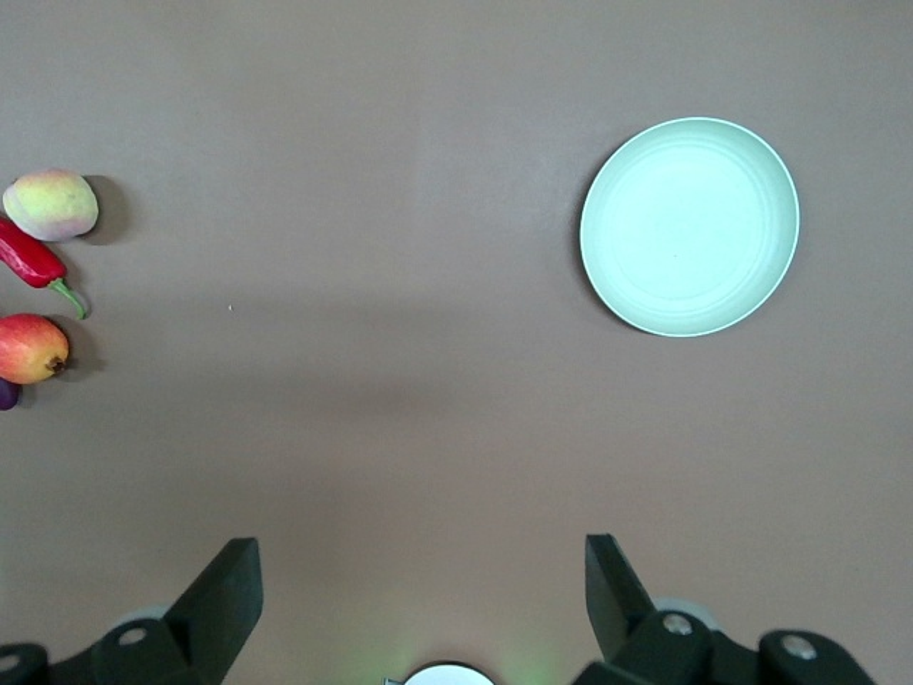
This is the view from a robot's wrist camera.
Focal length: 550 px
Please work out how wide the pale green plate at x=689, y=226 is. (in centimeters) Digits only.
23.0

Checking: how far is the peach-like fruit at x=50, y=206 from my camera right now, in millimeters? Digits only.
571

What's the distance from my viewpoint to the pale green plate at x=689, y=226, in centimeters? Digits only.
59.3

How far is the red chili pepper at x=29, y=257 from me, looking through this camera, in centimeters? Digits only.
61.0

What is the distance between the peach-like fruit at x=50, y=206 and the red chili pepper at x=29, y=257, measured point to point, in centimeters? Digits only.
8.1

